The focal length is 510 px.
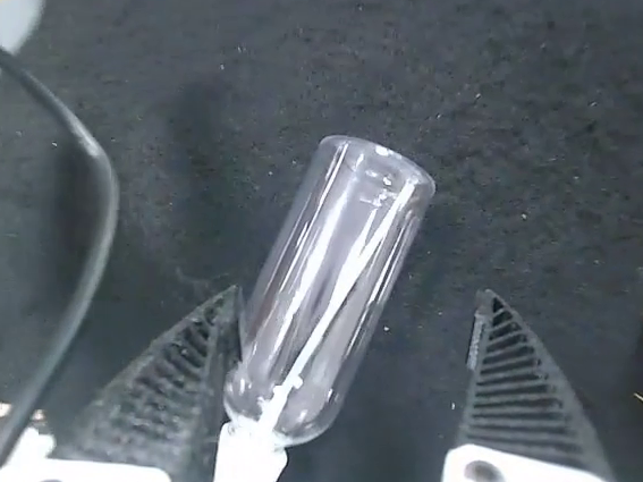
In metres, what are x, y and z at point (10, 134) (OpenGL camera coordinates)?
(-0.128, 0.044, -0.210)

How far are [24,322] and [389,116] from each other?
16.4 centimetres

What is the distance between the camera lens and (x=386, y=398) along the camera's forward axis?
18.6cm

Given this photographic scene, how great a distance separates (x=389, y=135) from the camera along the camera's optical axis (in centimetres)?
20.6

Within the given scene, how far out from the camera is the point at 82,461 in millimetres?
79

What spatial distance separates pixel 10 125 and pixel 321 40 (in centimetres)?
13.4

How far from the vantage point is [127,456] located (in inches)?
3.21

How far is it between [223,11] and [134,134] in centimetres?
6.5

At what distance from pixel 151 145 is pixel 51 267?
0.06 m

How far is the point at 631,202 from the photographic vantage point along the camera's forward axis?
197 millimetres

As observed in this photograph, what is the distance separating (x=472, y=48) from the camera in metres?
0.21

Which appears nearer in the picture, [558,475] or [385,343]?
[558,475]

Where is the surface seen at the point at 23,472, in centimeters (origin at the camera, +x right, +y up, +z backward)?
(-4.4, -3.4, -7.5)

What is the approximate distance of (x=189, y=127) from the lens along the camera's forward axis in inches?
8.22

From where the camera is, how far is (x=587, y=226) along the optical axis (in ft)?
0.64

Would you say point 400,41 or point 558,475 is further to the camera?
point 400,41

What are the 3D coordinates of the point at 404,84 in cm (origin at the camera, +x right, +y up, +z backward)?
(3.3, 6.3, -21.0)

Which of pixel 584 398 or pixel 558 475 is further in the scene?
pixel 584 398

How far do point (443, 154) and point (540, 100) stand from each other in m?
0.04

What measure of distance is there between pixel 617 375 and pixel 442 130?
109 millimetres

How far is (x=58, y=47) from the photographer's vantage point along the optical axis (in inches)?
8.54
